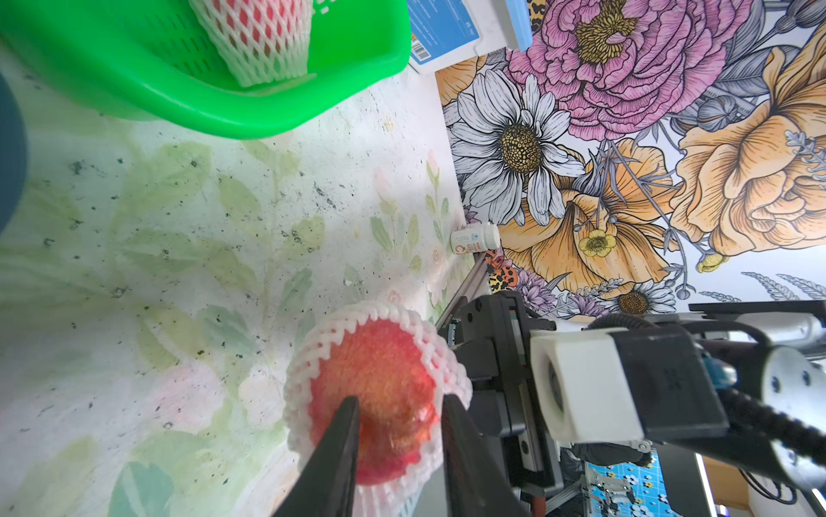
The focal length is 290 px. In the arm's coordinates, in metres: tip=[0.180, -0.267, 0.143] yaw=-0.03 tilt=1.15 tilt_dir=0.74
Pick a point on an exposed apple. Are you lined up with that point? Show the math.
Exposed apple: at (380, 384)
Where the gripper would land if it went straight down: (382, 410)
Offset right in the image ≈ 0.002 m
Offset up in the image ≈ 0.007 m
Image right, in the arm's axes = (cos(yaw), sin(yaw)) = (cos(-0.03), sin(-0.03)) = (1.000, -0.030)
Image up, in the arm's axes = (-sin(yaw), cos(yaw)) = (0.030, 1.000)
Move = offset right × image right + offset up × image up = 0.002 × (1.000, -0.030) + 0.007 × (0.030, 1.000) = (0.002, 0.007) m
New position = tip + move = (0.180, -0.267) + (0.002, 0.007) = (0.182, -0.260) m
Distance to move = √(0.002² + 0.007²) = 0.007 m
Lined up (within 0.02 m)? 0.007 < 0.02, so yes
